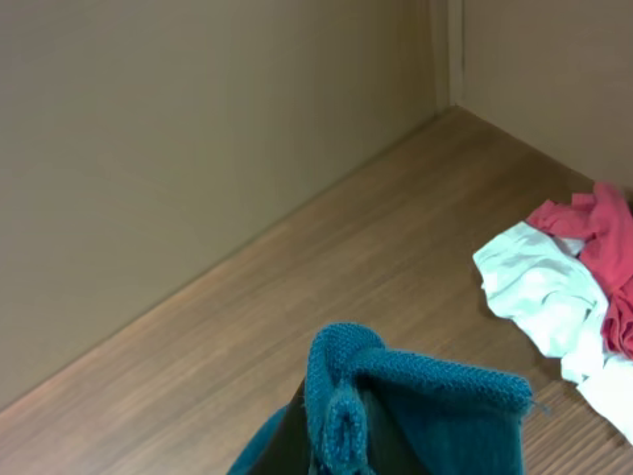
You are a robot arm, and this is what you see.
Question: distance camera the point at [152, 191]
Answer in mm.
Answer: Approximately 657 millimetres.

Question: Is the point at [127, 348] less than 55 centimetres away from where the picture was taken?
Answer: No.

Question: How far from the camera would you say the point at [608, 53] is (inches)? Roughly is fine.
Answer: Approximately 20 inches.

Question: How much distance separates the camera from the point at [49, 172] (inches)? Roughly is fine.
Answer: Approximately 22 inches.

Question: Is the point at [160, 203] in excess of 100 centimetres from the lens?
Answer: No.

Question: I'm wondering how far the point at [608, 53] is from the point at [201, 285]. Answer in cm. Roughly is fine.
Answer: Approximately 72 centimetres.

